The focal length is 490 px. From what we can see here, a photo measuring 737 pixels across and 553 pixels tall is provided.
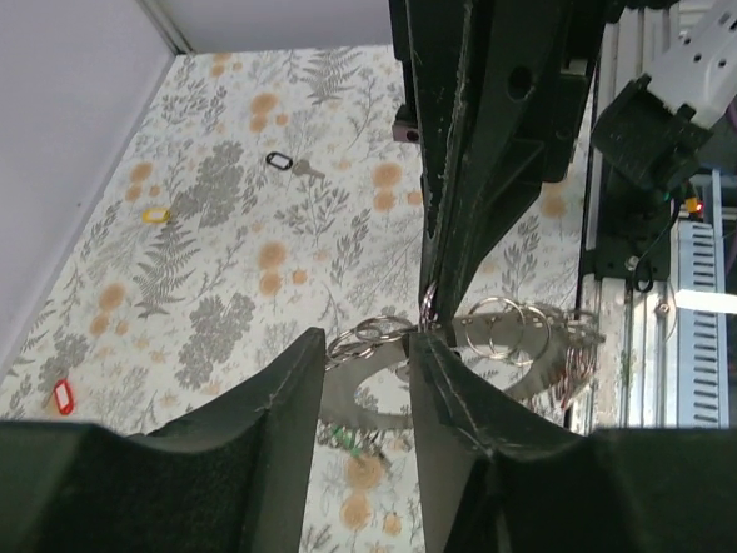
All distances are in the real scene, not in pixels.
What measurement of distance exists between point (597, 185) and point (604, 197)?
2.7 cm

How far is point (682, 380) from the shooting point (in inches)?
17.41

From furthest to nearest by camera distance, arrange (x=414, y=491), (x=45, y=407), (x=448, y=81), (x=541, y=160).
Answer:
(x=45, y=407) > (x=414, y=491) > (x=541, y=160) > (x=448, y=81)

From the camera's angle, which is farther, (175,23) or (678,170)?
(175,23)

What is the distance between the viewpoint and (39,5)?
0.684 meters

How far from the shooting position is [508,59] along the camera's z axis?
146 mm

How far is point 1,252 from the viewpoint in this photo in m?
0.671

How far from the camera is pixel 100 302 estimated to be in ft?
2.205

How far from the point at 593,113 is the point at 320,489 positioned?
1.778 ft

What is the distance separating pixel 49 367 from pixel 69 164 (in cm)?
31.4

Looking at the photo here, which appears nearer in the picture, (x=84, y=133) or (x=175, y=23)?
(x=84, y=133)

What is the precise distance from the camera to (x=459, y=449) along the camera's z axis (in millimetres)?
64

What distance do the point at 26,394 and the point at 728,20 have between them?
33.32 inches

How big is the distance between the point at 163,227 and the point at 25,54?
29.7 centimetres

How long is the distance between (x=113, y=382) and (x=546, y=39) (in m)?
0.630

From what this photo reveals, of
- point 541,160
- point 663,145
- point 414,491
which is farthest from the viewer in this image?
point 414,491

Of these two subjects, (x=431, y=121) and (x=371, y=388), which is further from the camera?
(x=371, y=388)

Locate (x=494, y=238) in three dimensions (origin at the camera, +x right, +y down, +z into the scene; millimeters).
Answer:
(50, -15, 190)

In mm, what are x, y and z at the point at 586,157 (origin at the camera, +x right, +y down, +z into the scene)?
(260, -143, 574)

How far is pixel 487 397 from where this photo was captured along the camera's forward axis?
0.299 ft

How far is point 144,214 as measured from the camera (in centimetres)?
72.4

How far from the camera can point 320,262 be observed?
23.81 inches

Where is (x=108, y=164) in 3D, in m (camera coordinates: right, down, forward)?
(-0.429, -0.185, 0.804)
